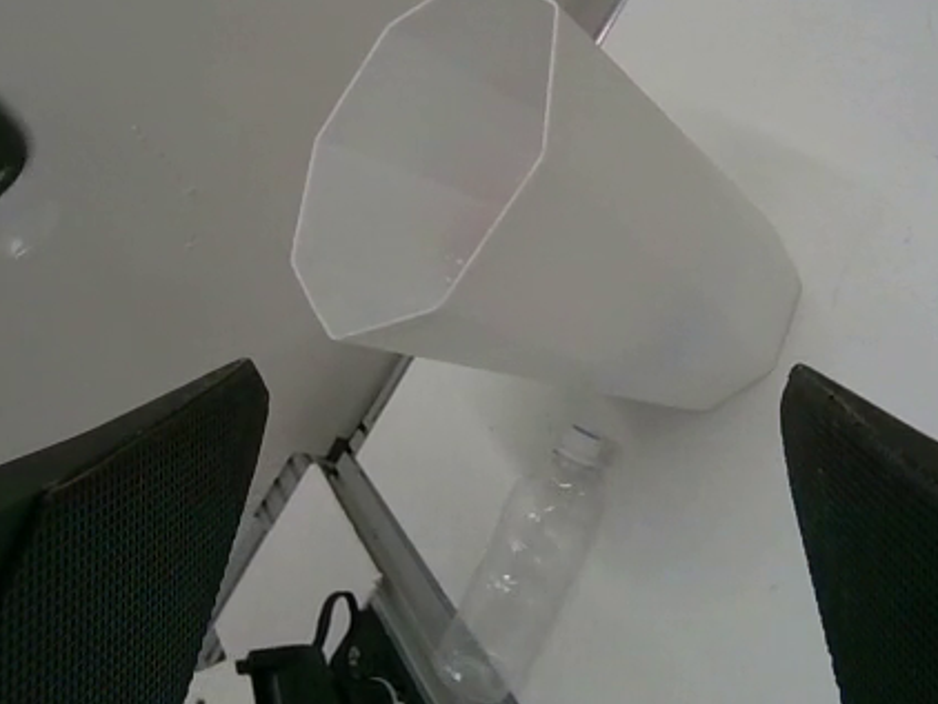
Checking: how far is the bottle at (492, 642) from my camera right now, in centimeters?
69.1 cm
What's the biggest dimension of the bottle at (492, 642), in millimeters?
233 mm
